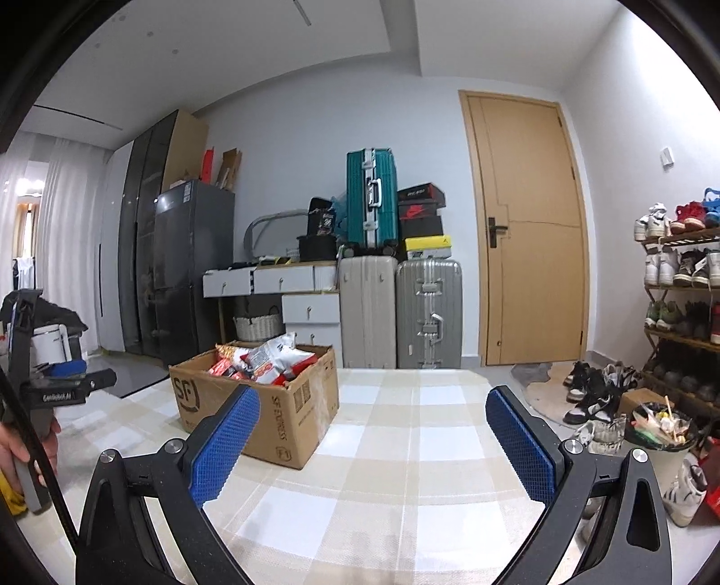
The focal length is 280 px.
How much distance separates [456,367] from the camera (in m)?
1.601

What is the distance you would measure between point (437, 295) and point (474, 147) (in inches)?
56.00

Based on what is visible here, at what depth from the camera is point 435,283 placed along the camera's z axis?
1551mm

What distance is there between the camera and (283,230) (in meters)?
2.178

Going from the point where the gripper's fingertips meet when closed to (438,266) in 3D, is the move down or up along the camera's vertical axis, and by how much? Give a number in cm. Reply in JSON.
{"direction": "up", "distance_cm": 30.3}

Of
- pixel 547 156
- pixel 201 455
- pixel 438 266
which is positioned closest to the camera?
pixel 201 455

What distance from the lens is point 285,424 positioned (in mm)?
273

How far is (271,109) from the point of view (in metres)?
2.091

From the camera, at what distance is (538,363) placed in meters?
2.046

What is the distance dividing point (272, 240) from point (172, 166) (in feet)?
4.742

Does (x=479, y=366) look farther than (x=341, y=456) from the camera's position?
Yes

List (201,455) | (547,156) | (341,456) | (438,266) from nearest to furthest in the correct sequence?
(201,455)
(341,456)
(438,266)
(547,156)

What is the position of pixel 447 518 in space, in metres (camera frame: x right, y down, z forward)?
(0.069, 0.194, 0.202)

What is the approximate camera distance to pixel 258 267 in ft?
5.821

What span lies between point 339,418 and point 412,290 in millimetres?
1236

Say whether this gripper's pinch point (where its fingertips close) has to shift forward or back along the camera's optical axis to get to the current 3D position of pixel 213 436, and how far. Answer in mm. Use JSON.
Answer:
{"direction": "back", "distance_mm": 56}

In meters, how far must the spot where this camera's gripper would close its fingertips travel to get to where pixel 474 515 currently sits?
0.197

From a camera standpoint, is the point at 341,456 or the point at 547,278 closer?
the point at 341,456

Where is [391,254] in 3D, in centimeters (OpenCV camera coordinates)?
(10.5, -35.9, 166.5)

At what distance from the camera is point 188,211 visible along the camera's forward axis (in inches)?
69.04

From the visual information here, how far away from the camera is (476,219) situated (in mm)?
2008

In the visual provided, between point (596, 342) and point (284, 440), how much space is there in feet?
9.051

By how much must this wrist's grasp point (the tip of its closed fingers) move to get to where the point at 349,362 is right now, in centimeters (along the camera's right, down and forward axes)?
(-15.5, 27.2, 160.4)

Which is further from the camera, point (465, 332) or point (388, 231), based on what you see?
point (465, 332)

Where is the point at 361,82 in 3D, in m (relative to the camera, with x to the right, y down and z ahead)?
(-0.124, -2.181, 1.927)

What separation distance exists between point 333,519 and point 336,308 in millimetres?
1522

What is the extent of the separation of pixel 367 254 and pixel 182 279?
1525mm
